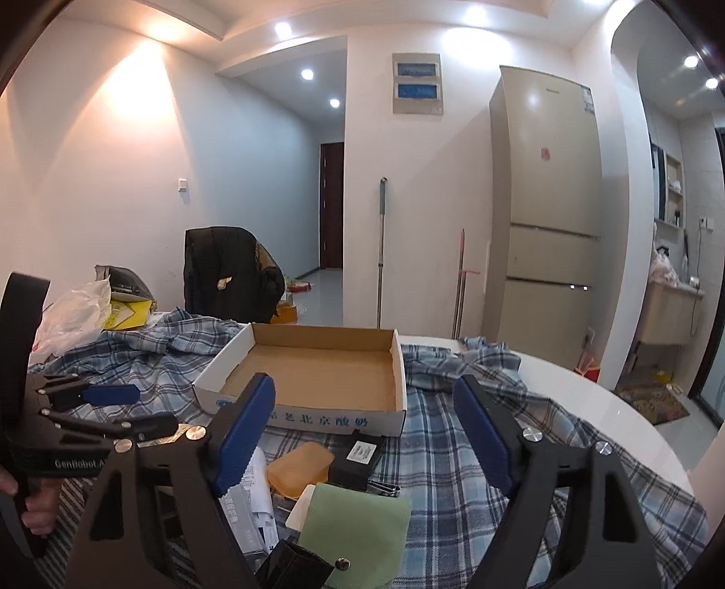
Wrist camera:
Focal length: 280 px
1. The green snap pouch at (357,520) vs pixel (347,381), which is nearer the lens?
The green snap pouch at (357,520) is closest.
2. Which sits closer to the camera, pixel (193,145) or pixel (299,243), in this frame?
It looks like pixel (193,145) is nearer.
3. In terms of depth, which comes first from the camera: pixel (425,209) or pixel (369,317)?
It looks like pixel (425,209) is nearer.
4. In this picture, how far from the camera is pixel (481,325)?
The camera is 1.69 meters from pixel (481,325).
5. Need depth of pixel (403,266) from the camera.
Roughly 1.75 meters.
